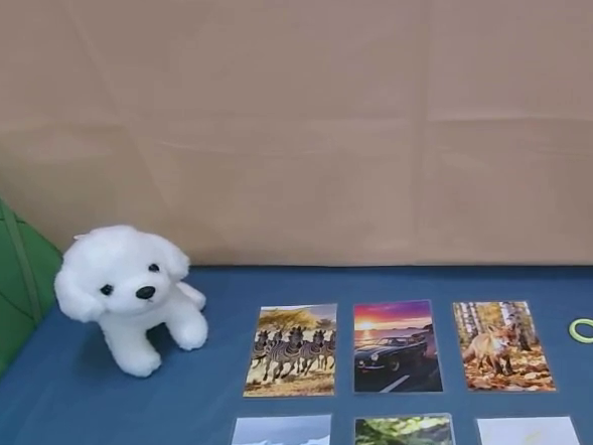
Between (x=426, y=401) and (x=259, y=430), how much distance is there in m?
0.188

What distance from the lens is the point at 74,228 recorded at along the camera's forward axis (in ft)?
2.313

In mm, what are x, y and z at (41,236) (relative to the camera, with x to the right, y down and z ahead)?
(-338, 25, 723)

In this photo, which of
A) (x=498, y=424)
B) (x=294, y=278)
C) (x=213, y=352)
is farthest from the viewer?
(x=294, y=278)

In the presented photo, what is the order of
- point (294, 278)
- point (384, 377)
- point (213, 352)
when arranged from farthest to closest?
point (294, 278)
point (213, 352)
point (384, 377)

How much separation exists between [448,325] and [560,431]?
7.69 inches

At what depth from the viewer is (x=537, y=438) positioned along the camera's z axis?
1.472 feet

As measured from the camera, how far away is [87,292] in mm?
511

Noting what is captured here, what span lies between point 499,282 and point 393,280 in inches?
6.23

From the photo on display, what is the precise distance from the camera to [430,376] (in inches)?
21.20

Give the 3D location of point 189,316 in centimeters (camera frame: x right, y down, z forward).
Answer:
(-12.9, 12.8, 61.0)

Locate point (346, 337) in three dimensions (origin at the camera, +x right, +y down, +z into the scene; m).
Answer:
(0.062, 0.164, 0.604)

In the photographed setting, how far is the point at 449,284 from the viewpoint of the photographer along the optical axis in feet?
2.180

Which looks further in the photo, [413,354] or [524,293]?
[524,293]

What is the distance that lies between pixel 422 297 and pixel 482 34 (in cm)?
37.1

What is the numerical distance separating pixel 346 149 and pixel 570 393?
16.07 inches

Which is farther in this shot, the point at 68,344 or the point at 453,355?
the point at 68,344

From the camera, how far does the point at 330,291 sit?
680 millimetres

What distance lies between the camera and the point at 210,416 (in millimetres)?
536

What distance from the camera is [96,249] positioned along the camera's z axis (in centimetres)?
51.2

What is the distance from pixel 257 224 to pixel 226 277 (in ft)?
0.393

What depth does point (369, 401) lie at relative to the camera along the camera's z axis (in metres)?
0.521
